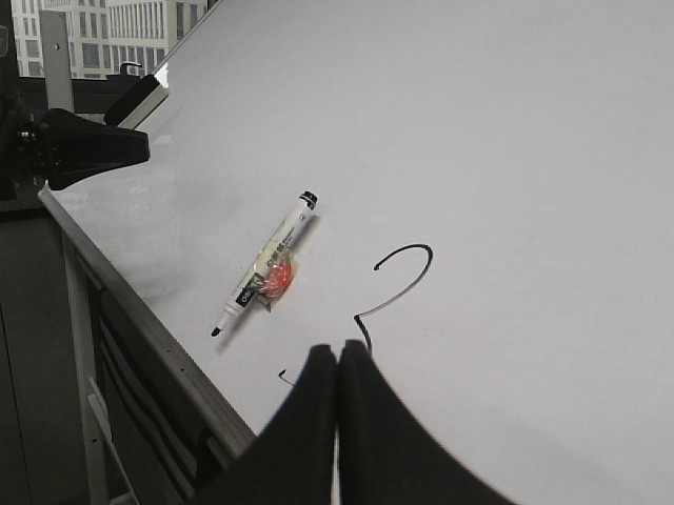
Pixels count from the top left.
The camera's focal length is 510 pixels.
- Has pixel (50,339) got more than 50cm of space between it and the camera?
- yes
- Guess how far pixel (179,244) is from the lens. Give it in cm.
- 55.1cm
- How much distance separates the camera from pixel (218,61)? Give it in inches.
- 31.1in
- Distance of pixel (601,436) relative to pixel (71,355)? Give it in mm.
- 1119mm
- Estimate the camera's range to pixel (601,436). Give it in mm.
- 234mm
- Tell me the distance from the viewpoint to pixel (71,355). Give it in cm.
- 110.2cm
